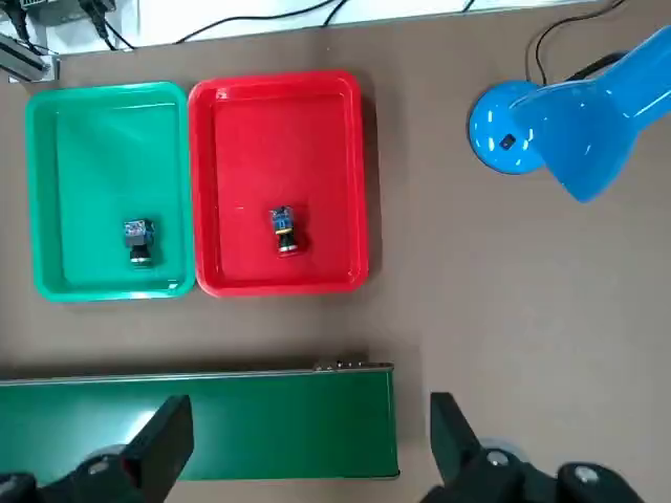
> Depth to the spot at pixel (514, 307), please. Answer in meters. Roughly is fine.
0.62 meters
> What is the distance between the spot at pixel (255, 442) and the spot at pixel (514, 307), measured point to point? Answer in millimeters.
434 millimeters
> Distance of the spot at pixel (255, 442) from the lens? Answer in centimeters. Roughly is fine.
58 centimeters
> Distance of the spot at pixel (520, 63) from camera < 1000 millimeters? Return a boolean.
True
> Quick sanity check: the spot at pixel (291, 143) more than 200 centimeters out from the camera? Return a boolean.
False
